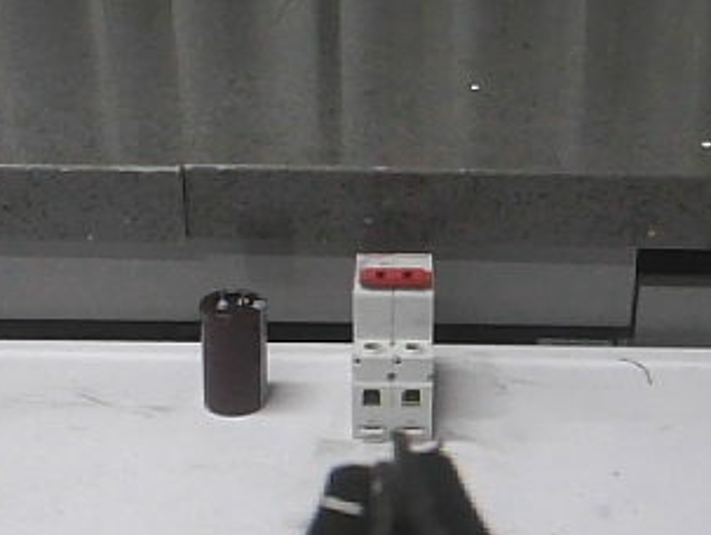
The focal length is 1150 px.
what depth is pixel (200,207) at
(Unit: cm) Tell me briefly.
Answer:
Roughly 58.3 cm from the viewpoint.
Estimate how far from the lens pixel (472,447) is. (Unit: cm) Tell me briefly.
Answer:
About 51.7 cm.
which is nearer, pixel (620,364) or pixel (188,484)
Answer in a sentence.
Answer:
Pretty sure it's pixel (188,484).
Camera-to-pixel (36,249) range? (Unit: cm) Tell me briefly.
Answer:
Looks like 59.9 cm.
In terms of distance to the camera, which is greater: pixel (71,503) or pixel (522,163)? Tell me briefly.
Answer:
Farther: pixel (522,163)
What distance is there between pixel (71,503) and pixel (200,207)? (Unit: cm) Tell me briefly.
Answer:
Close to 16.9 cm.
